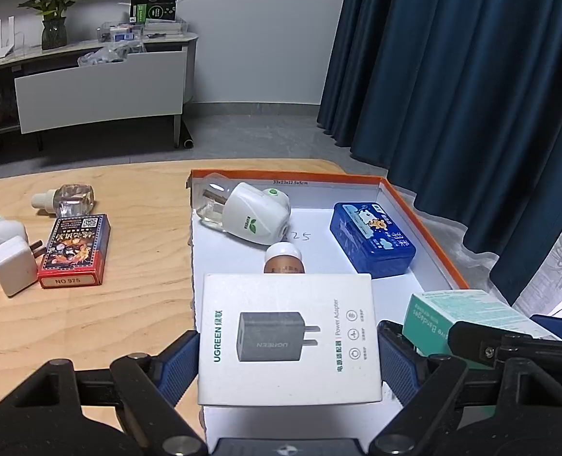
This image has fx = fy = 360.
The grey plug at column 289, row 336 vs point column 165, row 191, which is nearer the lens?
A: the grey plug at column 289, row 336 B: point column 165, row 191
A
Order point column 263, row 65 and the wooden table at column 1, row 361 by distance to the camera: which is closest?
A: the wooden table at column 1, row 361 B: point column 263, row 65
A
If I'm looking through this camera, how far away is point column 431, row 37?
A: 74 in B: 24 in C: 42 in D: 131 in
C
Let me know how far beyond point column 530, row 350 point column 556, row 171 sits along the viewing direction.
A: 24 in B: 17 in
A
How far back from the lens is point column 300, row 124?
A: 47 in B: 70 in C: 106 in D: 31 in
B
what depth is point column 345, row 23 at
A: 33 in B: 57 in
B
